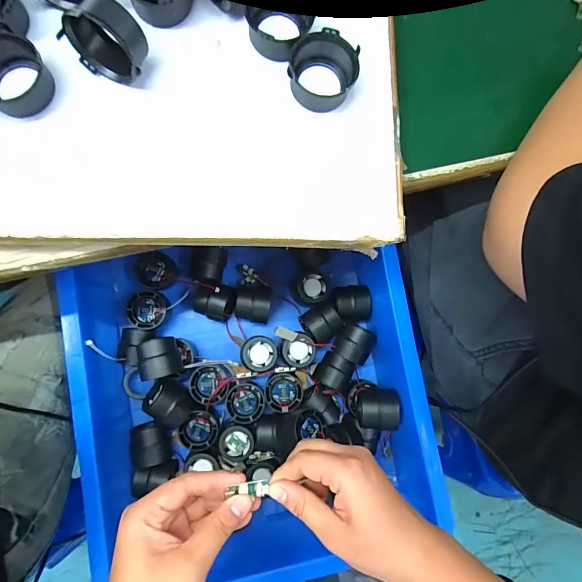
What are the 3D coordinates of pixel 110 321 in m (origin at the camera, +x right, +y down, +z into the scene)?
(-0.255, 0.043, 0.523)

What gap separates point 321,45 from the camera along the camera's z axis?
11.28 inches

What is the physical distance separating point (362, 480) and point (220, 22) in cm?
36.7

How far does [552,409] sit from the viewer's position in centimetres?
38.3

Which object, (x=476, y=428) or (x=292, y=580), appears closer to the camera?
(x=292, y=580)

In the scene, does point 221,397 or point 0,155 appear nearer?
point 0,155

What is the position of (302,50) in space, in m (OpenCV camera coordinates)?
(0.009, -0.186, 0.286)

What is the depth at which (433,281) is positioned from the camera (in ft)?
1.486

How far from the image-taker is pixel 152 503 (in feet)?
0.821

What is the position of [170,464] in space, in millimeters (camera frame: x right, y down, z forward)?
(-169, 245, 522)

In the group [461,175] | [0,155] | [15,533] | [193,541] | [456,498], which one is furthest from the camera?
[456,498]

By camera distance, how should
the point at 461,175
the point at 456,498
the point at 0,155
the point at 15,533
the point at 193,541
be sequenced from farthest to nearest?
the point at 456,498 > the point at 15,533 > the point at 461,175 > the point at 0,155 > the point at 193,541

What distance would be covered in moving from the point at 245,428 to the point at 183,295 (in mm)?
210

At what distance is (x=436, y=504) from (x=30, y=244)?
0.504m

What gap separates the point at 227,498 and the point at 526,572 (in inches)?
49.20

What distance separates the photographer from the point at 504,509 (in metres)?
1.071

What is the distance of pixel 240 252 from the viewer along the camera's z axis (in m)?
0.567

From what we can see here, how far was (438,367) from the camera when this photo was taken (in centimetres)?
51.3

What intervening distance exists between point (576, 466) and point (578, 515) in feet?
0.239

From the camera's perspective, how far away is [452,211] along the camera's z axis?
43.5 cm

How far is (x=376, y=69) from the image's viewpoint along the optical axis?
12.28 inches

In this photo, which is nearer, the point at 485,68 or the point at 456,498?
the point at 485,68

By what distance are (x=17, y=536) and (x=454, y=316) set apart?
559 millimetres
